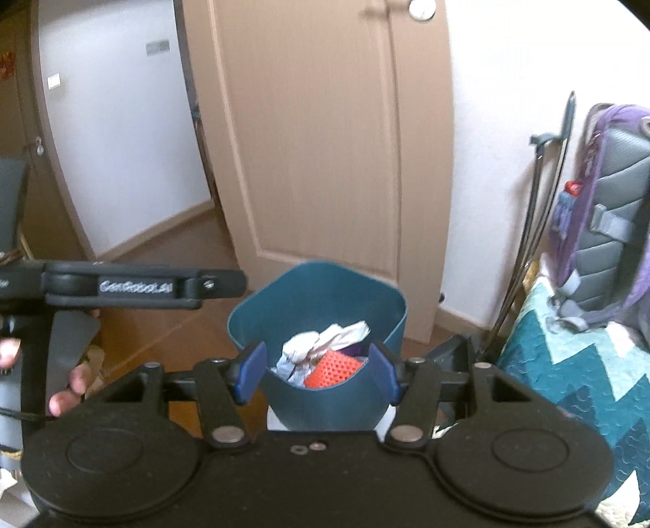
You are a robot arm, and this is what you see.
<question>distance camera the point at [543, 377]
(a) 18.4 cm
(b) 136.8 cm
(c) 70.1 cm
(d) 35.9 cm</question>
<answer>d</answer>
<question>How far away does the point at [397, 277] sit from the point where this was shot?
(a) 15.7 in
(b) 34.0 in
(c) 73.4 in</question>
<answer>b</answer>
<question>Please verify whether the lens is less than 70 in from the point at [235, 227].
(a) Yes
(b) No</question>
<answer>a</answer>
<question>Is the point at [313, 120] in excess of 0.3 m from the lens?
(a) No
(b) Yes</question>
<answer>b</answer>
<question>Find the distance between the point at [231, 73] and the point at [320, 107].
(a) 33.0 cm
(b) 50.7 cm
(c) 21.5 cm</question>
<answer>a</answer>
